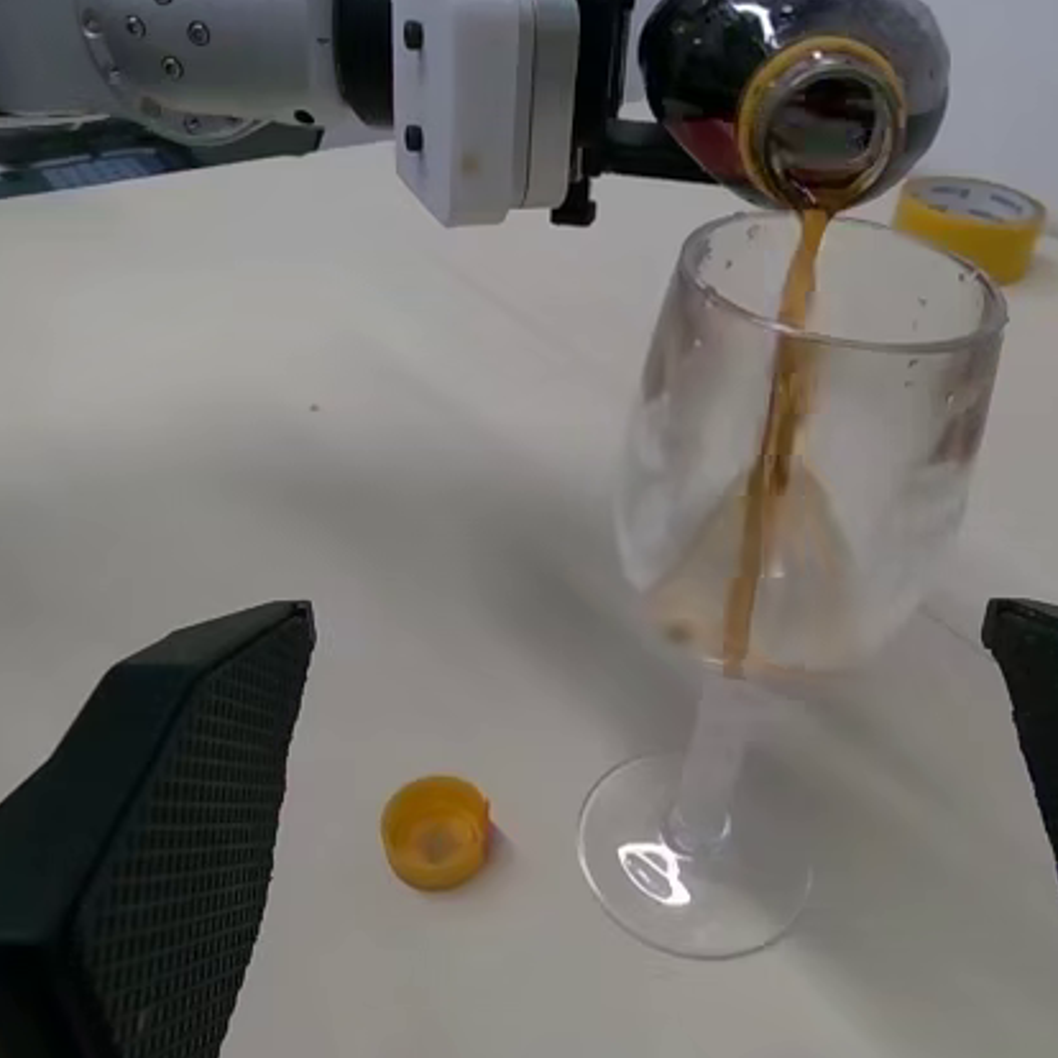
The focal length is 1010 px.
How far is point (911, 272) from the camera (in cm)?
20.1
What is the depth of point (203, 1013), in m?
0.07
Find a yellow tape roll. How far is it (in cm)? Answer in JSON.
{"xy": [987, 223], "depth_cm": 58.4}
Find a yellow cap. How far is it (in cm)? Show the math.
Position in the image: (438, 819)
Opposite edges: (435, 778), (435, 888)
Apparent size = 888 − 778 = 110 px
Physical size ≈ 3.0 cm
Depth = focal length × physical size ÷ apparent size = 1010 × 3.0 ÷ 110 = 27.5 cm
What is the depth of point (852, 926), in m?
0.28
